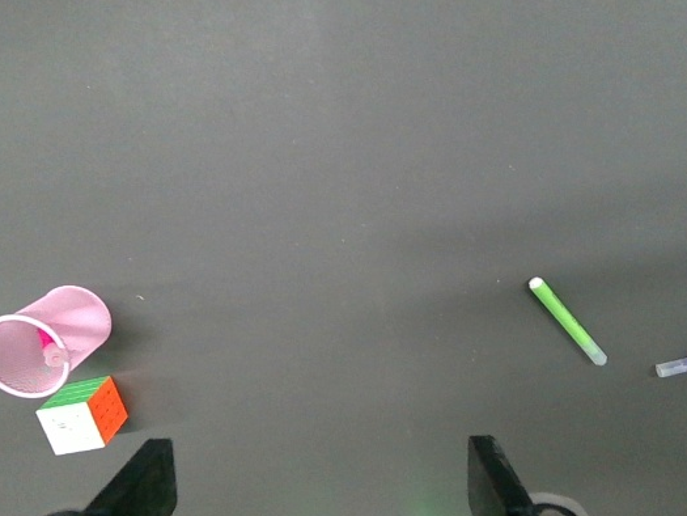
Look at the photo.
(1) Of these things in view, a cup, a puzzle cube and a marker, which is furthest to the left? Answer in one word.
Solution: Cup
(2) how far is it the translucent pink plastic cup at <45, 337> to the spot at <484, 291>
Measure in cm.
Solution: Approx. 47.3 centimetres.
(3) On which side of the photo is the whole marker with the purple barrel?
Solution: Right side, but its barrel is green
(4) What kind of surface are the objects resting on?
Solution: They are resting on a plain, flat grey surface.
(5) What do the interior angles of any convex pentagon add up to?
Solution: 540 degrees
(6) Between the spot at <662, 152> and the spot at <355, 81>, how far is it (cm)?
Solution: Approx. 31.7 centimetres.
